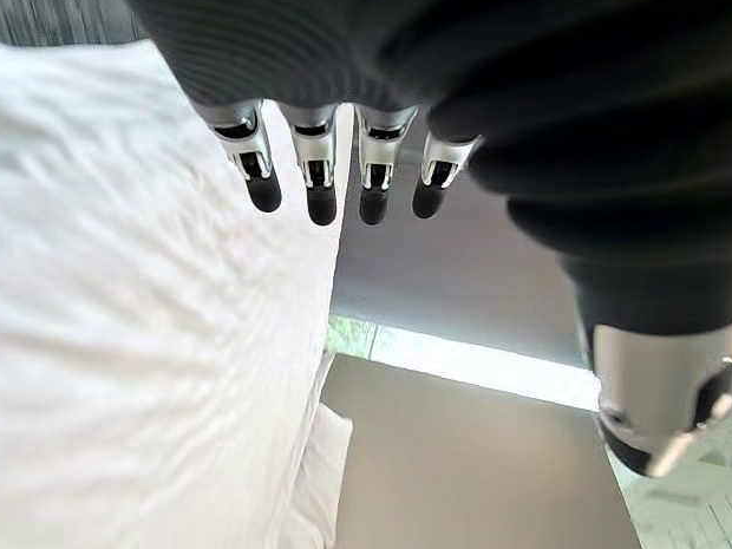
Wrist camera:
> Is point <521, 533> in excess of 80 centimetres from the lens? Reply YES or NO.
YES.
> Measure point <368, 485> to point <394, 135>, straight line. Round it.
About 112 centimetres.
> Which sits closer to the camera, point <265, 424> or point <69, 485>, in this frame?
Point <69, 485>.
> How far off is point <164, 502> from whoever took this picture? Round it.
About 38 centimetres.
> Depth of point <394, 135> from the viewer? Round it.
About 14 centimetres.
